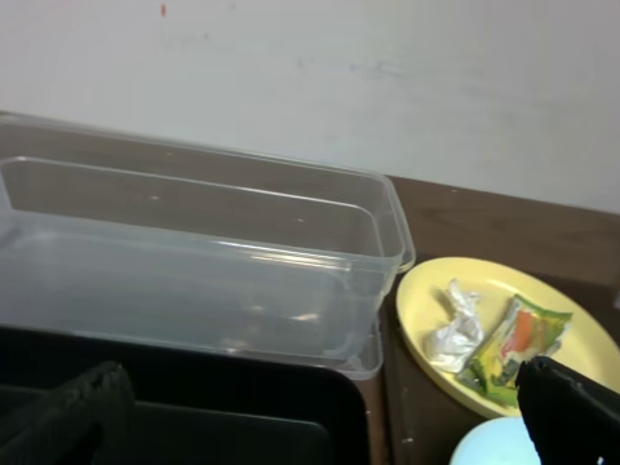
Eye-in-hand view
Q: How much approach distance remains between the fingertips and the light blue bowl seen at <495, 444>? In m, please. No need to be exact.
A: 0.08 meters.
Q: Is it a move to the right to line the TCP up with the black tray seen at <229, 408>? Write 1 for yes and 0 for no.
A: 0
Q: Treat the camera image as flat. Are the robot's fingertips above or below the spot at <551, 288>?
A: Below.
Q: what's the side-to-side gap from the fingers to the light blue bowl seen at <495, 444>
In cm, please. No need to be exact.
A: 10 centimeters right.
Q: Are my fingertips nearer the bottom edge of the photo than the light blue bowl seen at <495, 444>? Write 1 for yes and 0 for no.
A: 0.
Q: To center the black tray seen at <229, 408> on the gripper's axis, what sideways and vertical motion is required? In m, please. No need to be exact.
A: 0.06 meters left, 0.14 meters down.
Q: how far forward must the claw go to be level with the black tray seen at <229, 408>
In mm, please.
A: 114 millimeters.
